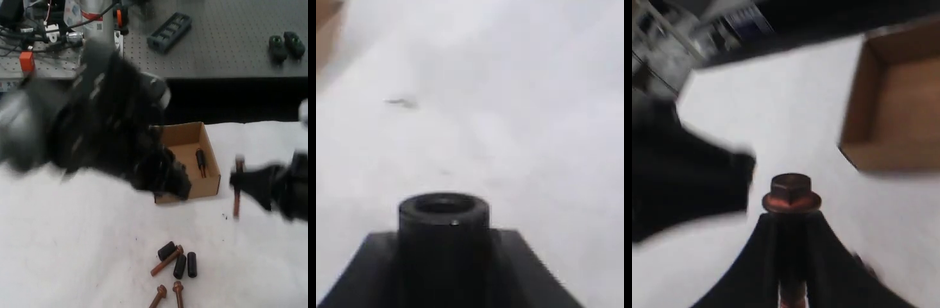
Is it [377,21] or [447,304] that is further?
[377,21]

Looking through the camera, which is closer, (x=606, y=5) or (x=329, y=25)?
(x=329, y=25)

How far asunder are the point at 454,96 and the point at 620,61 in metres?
0.133

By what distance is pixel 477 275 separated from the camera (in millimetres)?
108

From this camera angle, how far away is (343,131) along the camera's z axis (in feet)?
1.152

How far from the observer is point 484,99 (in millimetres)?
392

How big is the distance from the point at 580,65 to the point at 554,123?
0.053m

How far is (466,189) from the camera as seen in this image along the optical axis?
36.4cm

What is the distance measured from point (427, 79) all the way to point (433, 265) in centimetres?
29.7

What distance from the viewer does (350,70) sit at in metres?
0.376

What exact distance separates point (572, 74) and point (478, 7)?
0.270 ft

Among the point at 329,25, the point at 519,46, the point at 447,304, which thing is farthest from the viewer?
the point at 519,46

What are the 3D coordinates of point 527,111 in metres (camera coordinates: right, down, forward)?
(0.039, -0.029, 0.399)

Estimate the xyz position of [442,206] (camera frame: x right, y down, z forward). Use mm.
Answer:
(-5, 10, 116)

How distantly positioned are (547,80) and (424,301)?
320 millimetres

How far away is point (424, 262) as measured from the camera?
10.6 centimetres

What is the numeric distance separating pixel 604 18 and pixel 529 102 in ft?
0.334

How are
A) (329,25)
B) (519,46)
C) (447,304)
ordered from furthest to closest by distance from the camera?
(519,46)
(329,25)
(447,304)

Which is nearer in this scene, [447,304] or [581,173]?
[447,304]

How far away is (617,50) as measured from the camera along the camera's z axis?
437 millimetres

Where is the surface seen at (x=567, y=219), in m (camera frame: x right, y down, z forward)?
(0.060, 0.040, 0.373)

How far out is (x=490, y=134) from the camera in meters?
0.389

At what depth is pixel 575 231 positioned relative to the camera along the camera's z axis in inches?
14.63
